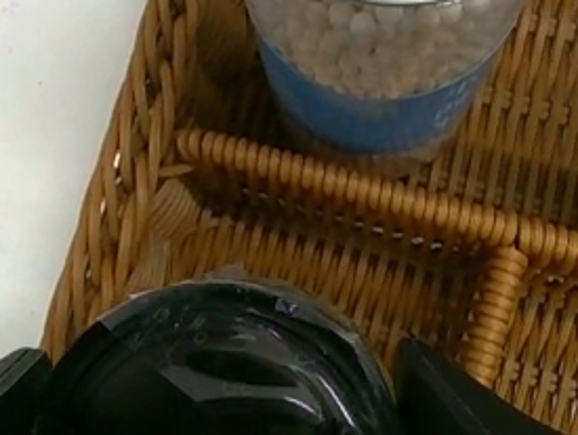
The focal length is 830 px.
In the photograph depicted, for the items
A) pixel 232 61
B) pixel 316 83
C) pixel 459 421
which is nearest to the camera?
pixel 459 421

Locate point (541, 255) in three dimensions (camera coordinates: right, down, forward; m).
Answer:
(0.061, 0.009, 0.202)

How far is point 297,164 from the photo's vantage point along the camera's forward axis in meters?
0.21

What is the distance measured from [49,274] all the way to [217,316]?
16.1cm

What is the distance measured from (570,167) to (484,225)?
7.0cm

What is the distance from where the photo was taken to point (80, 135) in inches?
10.92

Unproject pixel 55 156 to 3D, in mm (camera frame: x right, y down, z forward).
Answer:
(-79, -20, 277)

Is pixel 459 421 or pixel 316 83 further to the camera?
pixel 316 83

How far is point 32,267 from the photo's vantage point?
10.68 inches

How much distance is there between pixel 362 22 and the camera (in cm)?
13.5

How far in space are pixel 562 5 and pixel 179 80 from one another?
127 millimetres

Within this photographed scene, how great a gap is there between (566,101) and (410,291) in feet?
0.25

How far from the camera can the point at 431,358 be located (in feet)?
0.43

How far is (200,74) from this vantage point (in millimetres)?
229

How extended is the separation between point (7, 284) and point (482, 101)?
0.540ft

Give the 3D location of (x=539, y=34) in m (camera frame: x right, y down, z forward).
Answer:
(0.077, -0.056, 0.262)

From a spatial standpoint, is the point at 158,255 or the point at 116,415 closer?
the point at 116,415

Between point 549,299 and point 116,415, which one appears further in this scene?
point 549,299

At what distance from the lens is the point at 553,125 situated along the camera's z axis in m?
0.26

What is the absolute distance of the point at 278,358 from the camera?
0.12m

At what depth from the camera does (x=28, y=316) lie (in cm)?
26.9

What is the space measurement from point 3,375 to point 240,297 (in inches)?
1.51

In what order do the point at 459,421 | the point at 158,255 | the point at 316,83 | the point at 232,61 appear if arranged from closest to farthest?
the point at 459,421 < the point at 316,83 < the point at 158,255 < the point at 232,61
